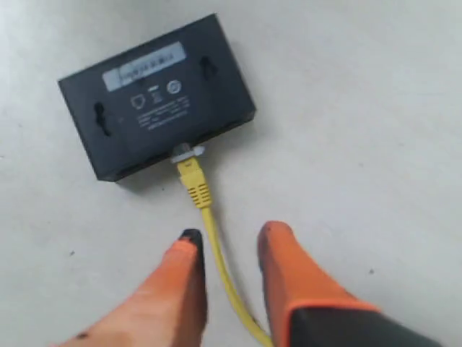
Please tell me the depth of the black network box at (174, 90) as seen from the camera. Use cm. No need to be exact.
About 17 cm from the camera.
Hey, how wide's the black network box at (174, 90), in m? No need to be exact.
About 0.05 m across.
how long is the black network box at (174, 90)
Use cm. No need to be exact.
Somewhere around 8 cm.
